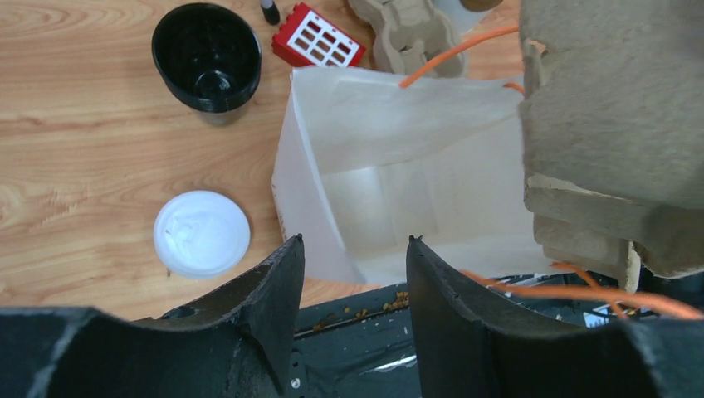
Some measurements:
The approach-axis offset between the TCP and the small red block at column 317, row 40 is 34.5cm.
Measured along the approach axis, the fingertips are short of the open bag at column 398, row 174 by 22.2cm.
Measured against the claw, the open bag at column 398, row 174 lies right.
